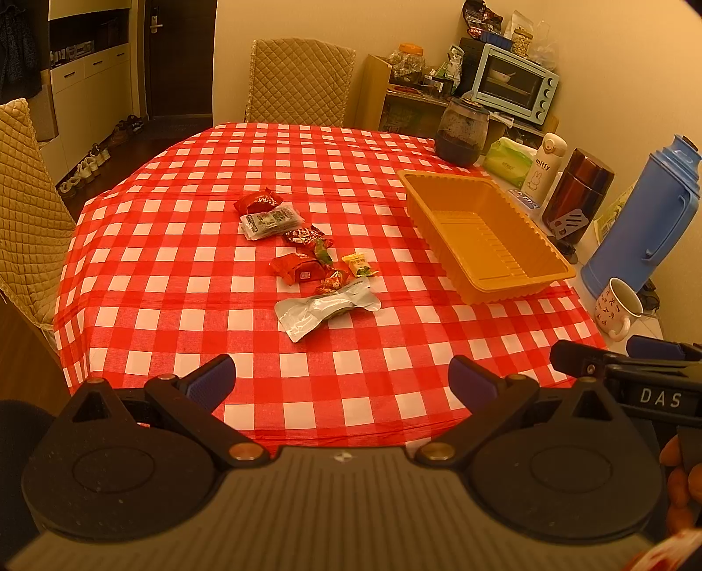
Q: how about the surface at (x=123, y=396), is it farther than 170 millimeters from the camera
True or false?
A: False.
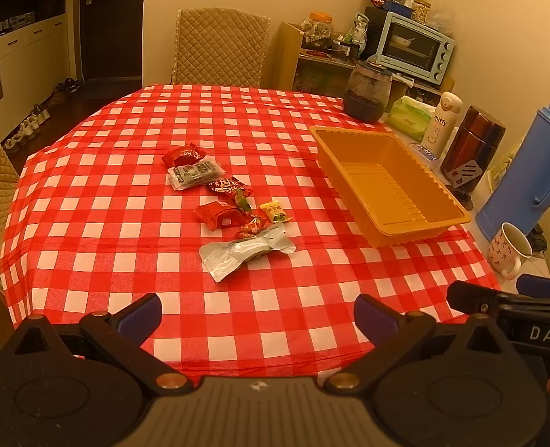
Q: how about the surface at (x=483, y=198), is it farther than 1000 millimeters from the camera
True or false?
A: False.
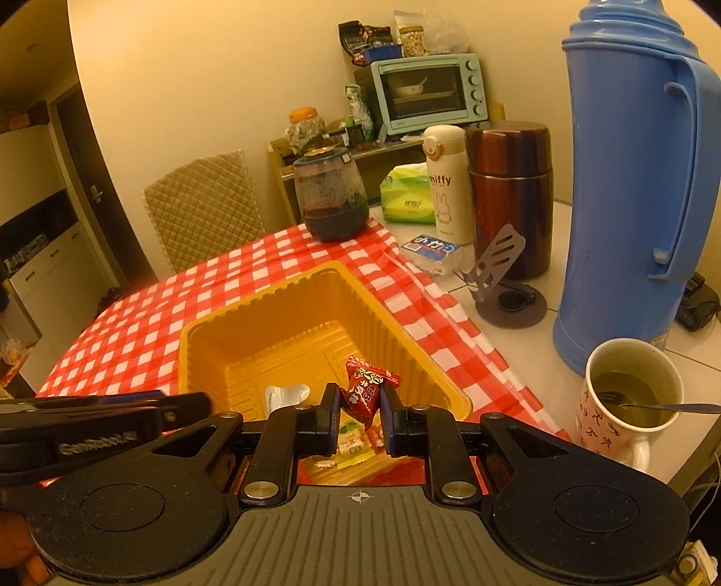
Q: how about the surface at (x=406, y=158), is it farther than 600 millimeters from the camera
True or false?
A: True.
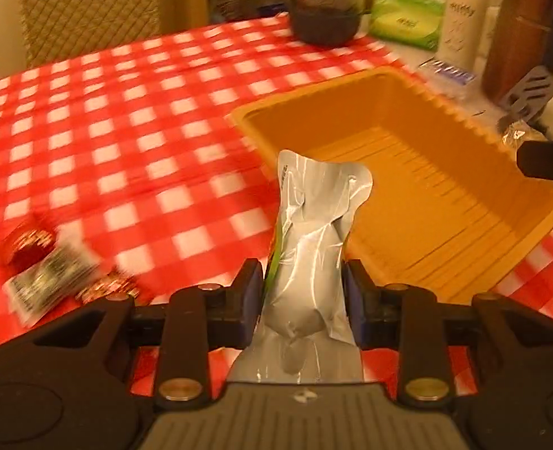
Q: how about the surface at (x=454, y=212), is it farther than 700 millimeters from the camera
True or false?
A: False.
